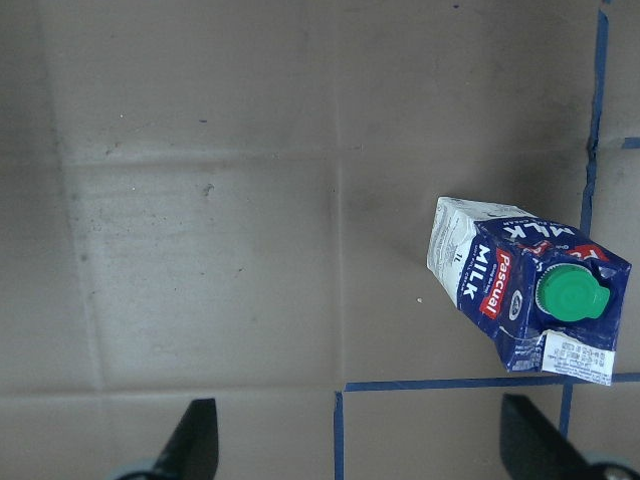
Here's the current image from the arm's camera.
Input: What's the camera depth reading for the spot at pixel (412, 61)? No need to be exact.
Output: About 16 inches.
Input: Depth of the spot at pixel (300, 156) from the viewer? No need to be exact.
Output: Maybe 17 inches.
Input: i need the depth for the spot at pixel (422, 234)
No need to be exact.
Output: Looks like 18 inches.
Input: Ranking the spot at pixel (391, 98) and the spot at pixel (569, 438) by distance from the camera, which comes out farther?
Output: The spot at pixel (569, 438), I'd say.
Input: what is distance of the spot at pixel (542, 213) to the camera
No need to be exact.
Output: Its depth is about 17 inches.
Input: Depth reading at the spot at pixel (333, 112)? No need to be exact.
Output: Looks like 17 inches.
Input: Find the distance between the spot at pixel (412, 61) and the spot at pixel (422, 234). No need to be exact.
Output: Roughly 6 inches.
